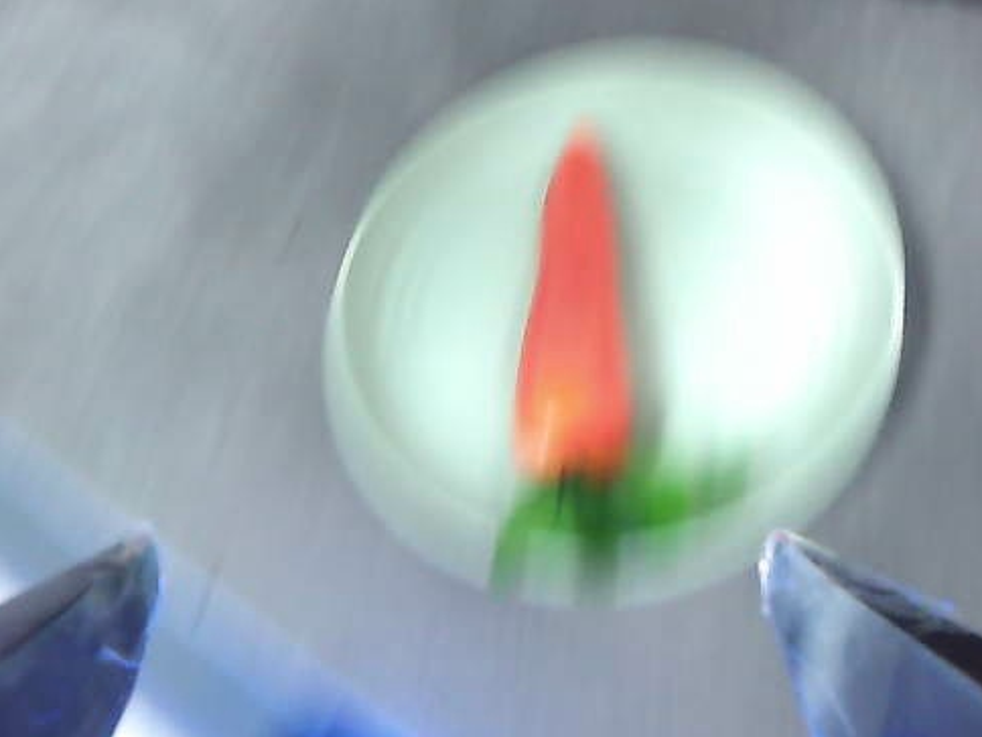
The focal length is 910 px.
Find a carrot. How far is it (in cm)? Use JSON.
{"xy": [575, 378], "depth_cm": 29.4}
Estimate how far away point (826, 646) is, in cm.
11.3
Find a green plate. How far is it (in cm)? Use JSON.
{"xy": [763, 271], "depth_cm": 32.3}
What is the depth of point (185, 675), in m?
0.349
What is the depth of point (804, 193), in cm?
31.8
